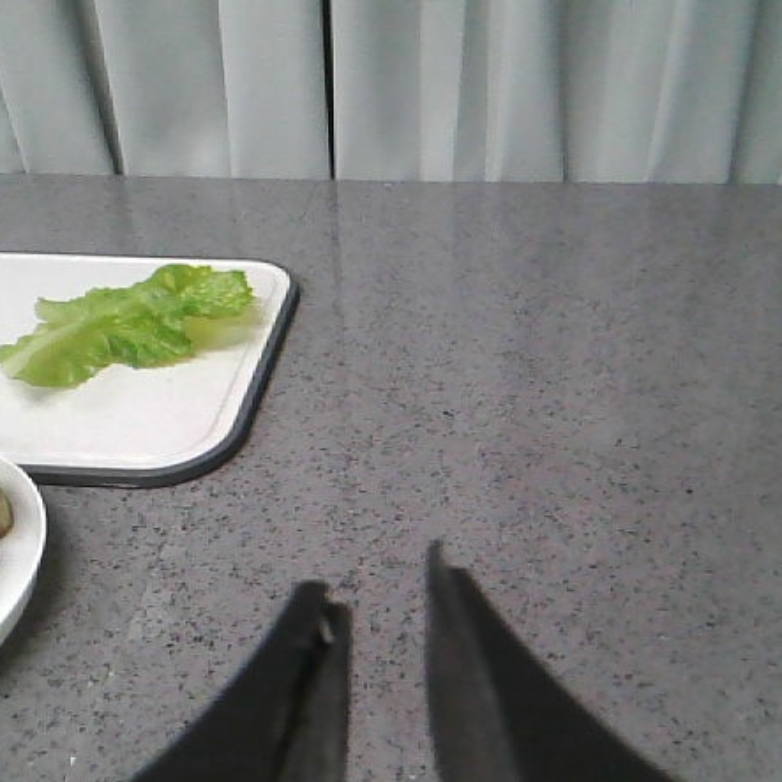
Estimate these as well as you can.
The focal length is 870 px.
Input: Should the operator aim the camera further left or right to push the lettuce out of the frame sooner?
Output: right
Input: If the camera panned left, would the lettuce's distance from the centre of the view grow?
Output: no
